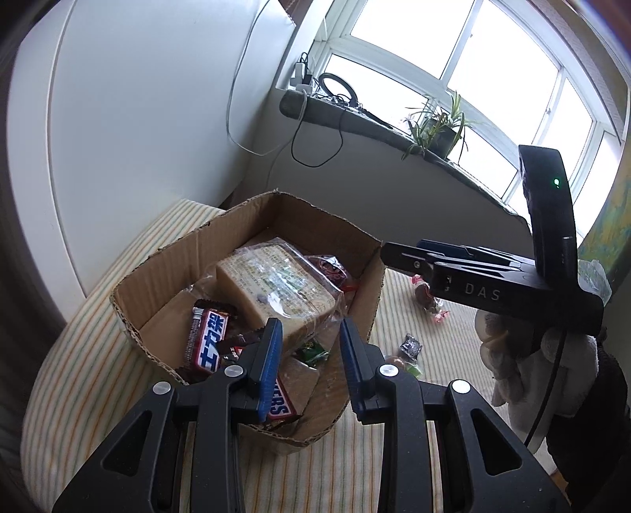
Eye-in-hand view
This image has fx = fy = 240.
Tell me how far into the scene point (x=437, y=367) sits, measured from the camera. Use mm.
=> around 262 millimeters
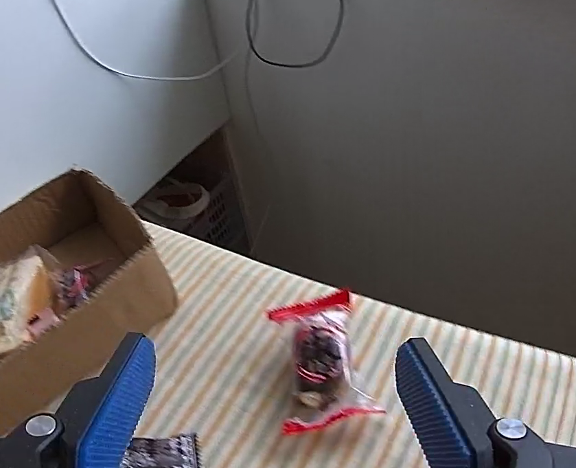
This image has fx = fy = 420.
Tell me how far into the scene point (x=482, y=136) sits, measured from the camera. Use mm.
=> around 543 millimeters
